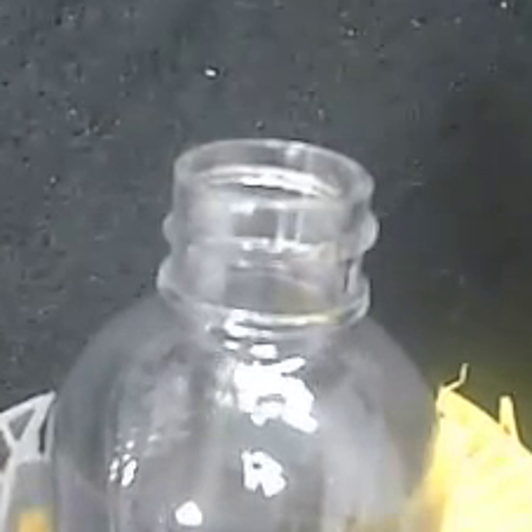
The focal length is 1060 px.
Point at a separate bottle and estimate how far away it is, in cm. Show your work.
Location: (247, 512)
Opposite edges: (51, 493), (429, 499)
Span in pixels = sqrt((429 - 51)**2 + (499 - 493)**2) = 378 px
Physical span ~ 4.0 cm
Depth = focal length * physical span / span in pixels = 1060 * 4.0 / 378 = 11.2 cm
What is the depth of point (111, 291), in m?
0.18
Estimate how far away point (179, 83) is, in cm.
17.0
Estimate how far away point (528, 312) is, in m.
0.18
